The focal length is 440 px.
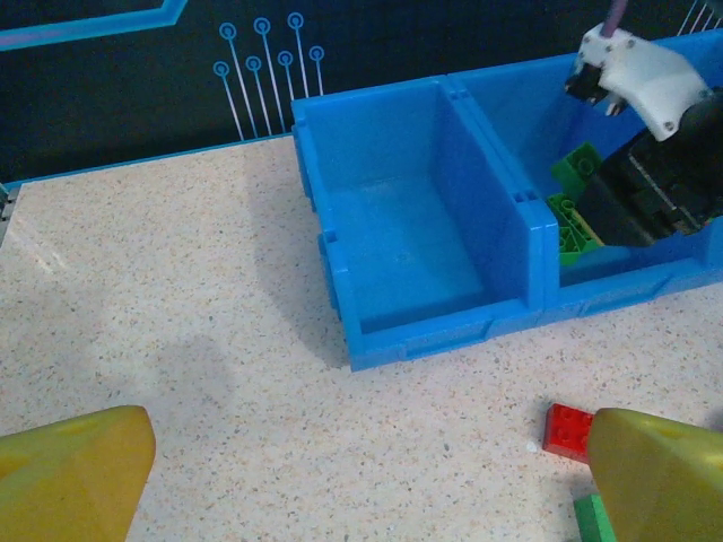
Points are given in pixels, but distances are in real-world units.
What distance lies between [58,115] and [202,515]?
0.464m

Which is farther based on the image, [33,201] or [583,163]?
[33,201]

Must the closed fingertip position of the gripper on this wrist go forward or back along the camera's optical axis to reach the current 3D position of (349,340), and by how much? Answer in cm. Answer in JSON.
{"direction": "forward", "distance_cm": 22.2}

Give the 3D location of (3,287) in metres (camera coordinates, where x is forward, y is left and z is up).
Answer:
(0.434, 0.357, -0.017)

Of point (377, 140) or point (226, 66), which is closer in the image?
point (377, 140)

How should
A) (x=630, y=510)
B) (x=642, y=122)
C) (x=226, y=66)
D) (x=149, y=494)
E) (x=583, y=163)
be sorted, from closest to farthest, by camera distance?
(x=630, y=510) → (x=149, y=494) → (x=583, y=163) → (x=642, y=122) → (x=226, y=66)

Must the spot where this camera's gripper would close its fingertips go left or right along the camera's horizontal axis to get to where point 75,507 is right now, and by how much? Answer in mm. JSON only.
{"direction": "left", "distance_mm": 48}

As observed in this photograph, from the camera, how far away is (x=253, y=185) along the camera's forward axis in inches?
19.86

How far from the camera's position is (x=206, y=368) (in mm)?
376

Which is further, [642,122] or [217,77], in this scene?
[217,77]

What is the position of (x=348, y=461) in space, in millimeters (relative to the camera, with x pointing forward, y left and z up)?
(328, 10, -143)

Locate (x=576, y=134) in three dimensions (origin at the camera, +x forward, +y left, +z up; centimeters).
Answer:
(47.7, -23.5, 14.8)

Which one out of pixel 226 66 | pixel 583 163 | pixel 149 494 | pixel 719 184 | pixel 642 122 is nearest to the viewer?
pixel 719 184

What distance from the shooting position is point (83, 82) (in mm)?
477

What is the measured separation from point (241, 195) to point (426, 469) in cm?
34.3

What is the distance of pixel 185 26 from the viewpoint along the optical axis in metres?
0.457

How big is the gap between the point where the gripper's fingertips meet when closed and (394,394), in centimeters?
27.2

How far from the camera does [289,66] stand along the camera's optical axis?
51.5 centimetres

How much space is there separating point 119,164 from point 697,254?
2.029 ft

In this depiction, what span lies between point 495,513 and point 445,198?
0.289m

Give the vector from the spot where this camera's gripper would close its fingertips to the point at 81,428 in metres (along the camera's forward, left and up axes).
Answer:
(-0.014, 0.052, 0.005)

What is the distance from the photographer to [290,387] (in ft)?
1.189

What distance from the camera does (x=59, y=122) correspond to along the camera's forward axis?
1.657ft

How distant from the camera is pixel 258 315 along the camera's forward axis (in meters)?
0.404

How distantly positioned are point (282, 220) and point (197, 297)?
0.120 meters

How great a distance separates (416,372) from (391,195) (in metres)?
0.201

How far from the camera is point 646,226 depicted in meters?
0.281
